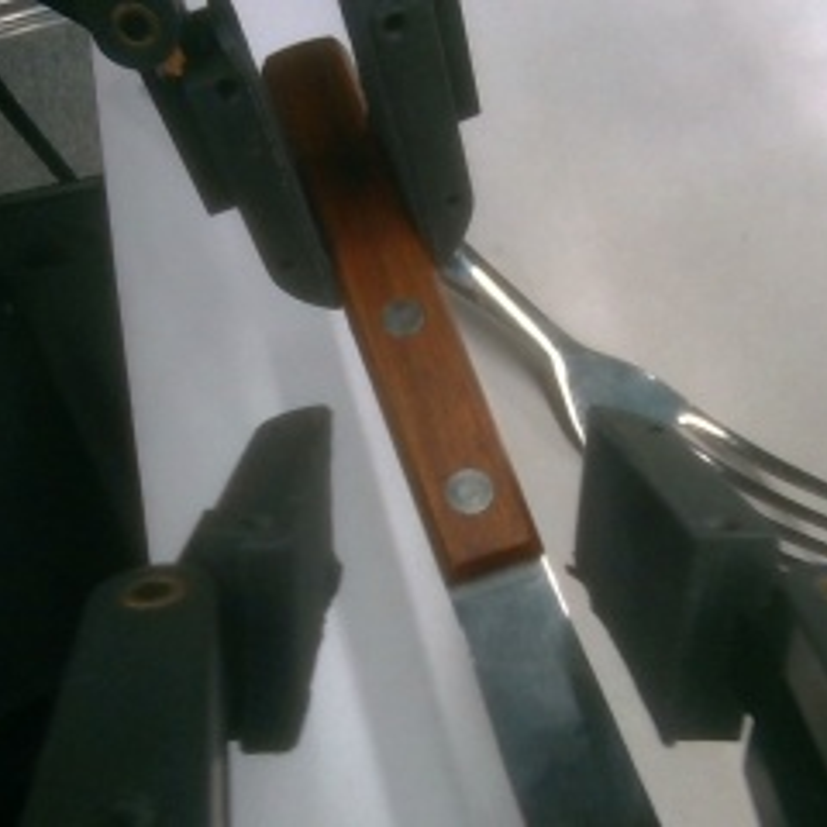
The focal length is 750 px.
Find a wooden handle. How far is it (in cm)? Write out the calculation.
Pixel: (439, 422)
Edges: (353, 324), (440, 291)
Apparent span = sqrt((440 - 353)^2 + (324 - 291)^2) = 93 px
True span: about 1.3 cm
Distance from the camera = focal length * true span / apparent span = 750 * 1.3 / 93 = 10.5 cm
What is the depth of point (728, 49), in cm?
19.2
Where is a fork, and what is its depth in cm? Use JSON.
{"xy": [594, 380], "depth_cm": 15.8}
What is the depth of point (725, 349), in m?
0.16
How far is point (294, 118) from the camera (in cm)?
12.4
